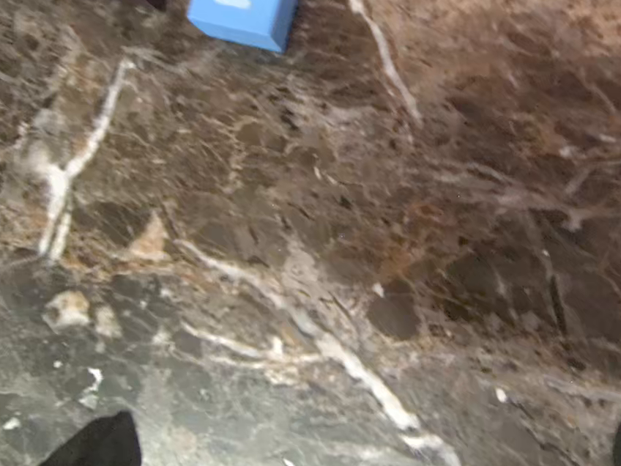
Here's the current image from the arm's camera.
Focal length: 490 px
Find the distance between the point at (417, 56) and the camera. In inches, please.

Depth: 6.1 inches.

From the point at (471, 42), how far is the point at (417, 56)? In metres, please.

Estimated: 0.018 metres.

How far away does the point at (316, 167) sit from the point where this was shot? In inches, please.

Somewhere near 6.4 inches.

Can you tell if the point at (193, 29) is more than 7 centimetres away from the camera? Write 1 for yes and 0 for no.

1

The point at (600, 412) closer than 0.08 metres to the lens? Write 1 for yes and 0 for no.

0

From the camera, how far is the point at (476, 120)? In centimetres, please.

It's 15.0 centimetres away.

